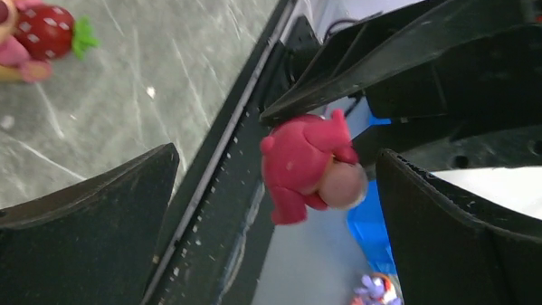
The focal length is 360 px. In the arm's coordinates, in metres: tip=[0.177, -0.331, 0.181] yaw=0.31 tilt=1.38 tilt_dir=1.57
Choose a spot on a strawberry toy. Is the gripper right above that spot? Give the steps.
Strawberry toy: pixel (49, 32)
Spot straight below the gripper: (274, 153)
Offset right in the picture ≈ -0.052 m
Offset up in the picture ≈ 0.068 m
Picture right, in the arm's axes = (cos(yaw), sin(yaw)) = (cos(0.31), sin(0.31)) = (0.952, 0.305)
Picture up, in the arm's axes = (-sin(yaw), cos(yaw)) = (-0.305, 0.952)
Move = offset right × picture right + offset up × picture up = -0.052 × (0.952, 0.305) + 0.068 × (-0.305, 0.952) = (-0.070, 0.049) m
Goal = tip + move = (0.177, -0.331) + (-0.070, 0.049) = (0.107, -0.282) m
Distance to move = √((-0.070)² + 0.049²) = 0.085 m
Lined up (within 0.02 m)? 0.085 ≥ 0.02, so no
